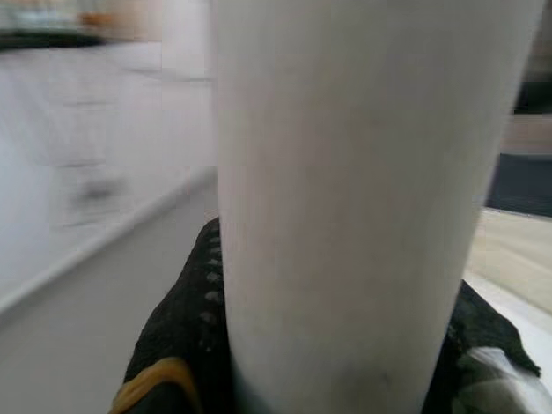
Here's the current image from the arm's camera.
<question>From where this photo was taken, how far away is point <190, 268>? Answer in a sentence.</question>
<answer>It's roughly 2.7 inches from the lens.</answer>
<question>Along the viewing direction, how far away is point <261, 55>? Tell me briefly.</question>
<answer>Approximately 1.8 inches.</answer>
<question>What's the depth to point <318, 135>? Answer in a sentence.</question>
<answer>Its depth is about 1.9 inches.</answer>
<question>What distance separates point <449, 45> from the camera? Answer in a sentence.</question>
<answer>It's roughly 1.7 inches from the lens.</answer>
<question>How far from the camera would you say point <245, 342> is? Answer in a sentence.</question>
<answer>The camera is 2.3 inches from point <245, 342>.</answer>
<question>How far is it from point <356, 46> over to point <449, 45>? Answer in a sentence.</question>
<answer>I'd say 0.5 inches.</answer>
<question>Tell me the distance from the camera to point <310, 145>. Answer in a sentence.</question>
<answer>It's roughly 1.9 inches from the lens.</answer>
